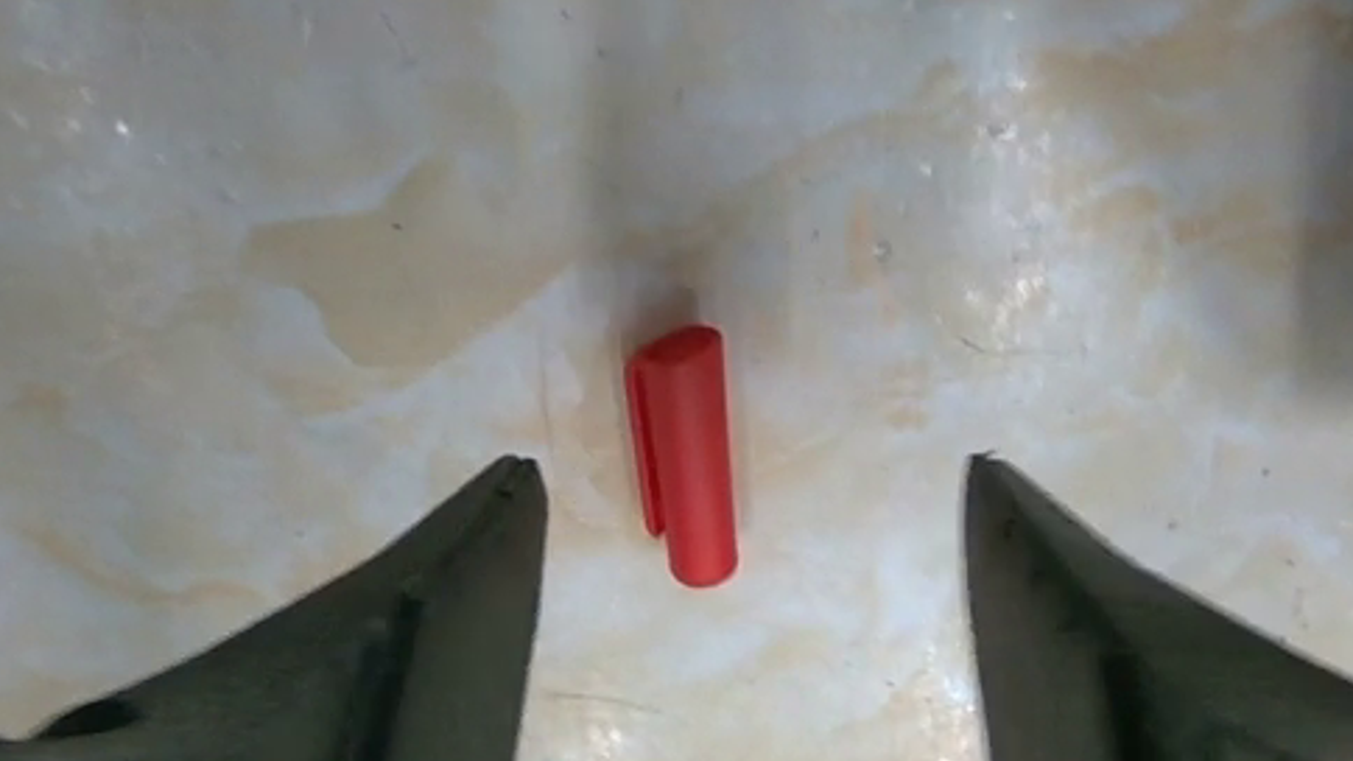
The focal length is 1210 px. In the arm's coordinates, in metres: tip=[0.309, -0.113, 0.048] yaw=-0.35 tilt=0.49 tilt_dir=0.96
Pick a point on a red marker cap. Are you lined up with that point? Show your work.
Red marker cap: pixel (677, 367)
Spot straight below the gripper: (725, 390)
Error right in the picture ≈ -0.007 m
Error up in the picture ≈ 0.005 m
Picture right, in the arm's axes = (cos(yaw), sin(yaw)) = (cos(-0.35), sin(-0.35)) = (0.939, -0.343)
Picture up, in the arm's axes = (-sin(yaw), cos(yaw)) = (0.343, 0.939)
Move = error right · picture right + error up · picture up = -0.007 · (0.939, -0.343) + 0.005 · (0.343, 0.939) = (-0.005, 0.007) m
Target = tip + move = (0.309, -0.113) + (-0.005, 0.007) = (0.304, -0.106) m
Length of the move = √((-0.005)² + 0.007²) = 0.009 m
Lined up (within 0.02 m)? 0.009 < 0.02, so yes
